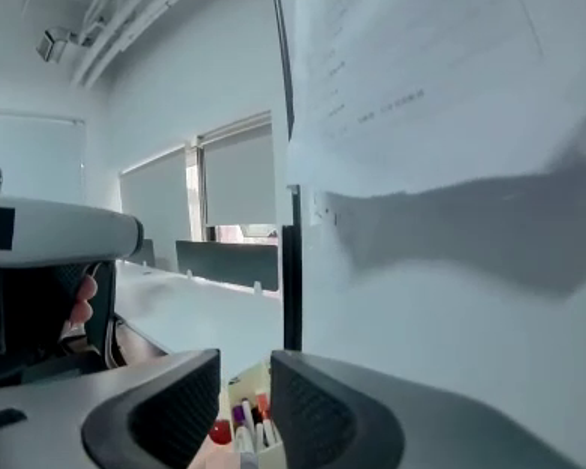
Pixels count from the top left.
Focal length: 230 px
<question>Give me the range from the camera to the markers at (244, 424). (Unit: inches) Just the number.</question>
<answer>8.8</answer>
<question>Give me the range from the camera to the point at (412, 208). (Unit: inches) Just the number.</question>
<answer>4.8</answer>
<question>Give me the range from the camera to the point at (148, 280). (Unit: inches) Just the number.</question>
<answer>51.8</answer>
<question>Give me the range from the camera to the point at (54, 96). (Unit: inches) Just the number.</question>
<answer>51.5</answer>
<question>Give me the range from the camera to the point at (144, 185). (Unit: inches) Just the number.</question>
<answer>71.6</answer>
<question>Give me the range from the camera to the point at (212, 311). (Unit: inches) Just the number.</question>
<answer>35.1</answer>
